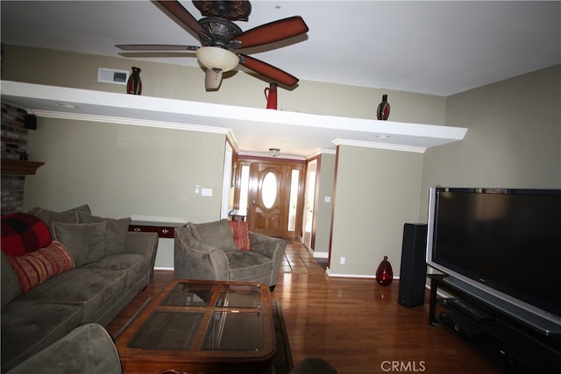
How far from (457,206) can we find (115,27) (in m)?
4.02

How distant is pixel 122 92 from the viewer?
3.61 meters

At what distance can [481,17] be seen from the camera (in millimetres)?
2041

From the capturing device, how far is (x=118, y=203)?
384 centimetres

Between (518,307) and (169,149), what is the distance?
4272 mm

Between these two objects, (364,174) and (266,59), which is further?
(364,174)

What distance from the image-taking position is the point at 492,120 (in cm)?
310

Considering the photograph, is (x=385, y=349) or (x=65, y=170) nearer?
(x=385, y=349)

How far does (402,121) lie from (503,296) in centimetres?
258

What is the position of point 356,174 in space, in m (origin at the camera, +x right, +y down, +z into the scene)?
(1.21, -0.20, 4.21)

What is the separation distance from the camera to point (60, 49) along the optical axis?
11.3 ft

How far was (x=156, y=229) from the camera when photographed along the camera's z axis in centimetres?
359

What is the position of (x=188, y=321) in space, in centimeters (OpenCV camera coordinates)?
(-65, 94, 185)

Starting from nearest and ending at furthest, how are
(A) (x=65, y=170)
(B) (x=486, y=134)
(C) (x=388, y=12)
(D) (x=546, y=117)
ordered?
(C) (x=388, y=12) < (D) (x=546, y=117) < (B) (x=486, y=134) < (A) (x=65, y=170)

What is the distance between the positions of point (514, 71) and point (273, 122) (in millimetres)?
2652

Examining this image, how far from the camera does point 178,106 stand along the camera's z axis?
126 inches

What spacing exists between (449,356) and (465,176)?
2169 mm

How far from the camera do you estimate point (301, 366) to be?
1063mm

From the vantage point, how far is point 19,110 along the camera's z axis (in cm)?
349

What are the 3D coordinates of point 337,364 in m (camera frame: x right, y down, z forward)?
(0.46, 1.44, 2.13)

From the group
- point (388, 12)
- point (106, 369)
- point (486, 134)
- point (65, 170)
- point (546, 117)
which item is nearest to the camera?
point (106, 369)

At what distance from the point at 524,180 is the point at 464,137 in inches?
40.7

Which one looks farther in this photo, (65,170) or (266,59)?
(65,170)
